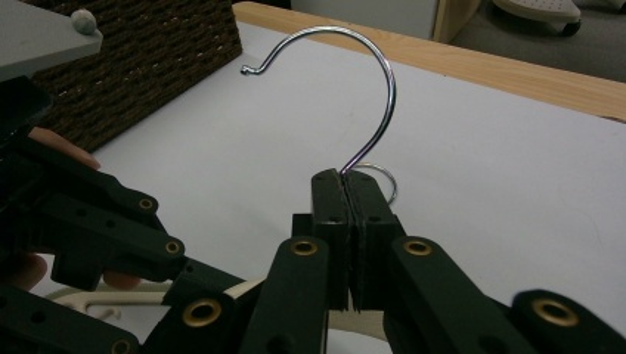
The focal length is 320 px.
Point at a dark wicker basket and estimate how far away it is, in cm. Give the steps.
Location: (173, 40)
Edges: (36, 75), (208, 75)
Size in the image = 208 - 36 = 172 px
Physical size ≈ 15.3 cm
Depth = focal length · physical size / size in the image = 320 · 15.3 / 172 = 28.5 cm
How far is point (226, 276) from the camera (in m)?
0.114
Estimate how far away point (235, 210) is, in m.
0.239
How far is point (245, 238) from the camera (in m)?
0.222
